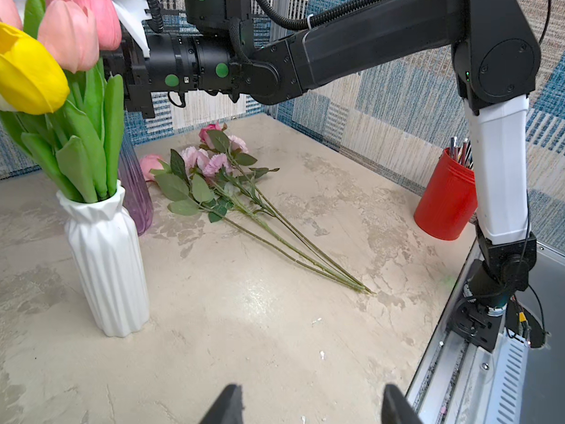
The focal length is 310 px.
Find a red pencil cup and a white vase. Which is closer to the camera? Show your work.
Red pencil cup: pixel (446, 207), depth ~ 62.7 cm
White vase: pixel (100, 228), depth ~ 28.7 cm
Comparison: 28.7 < 62.7
Closer: white vase
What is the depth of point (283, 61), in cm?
35.1
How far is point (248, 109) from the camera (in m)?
0.988
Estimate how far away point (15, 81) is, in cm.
16.7
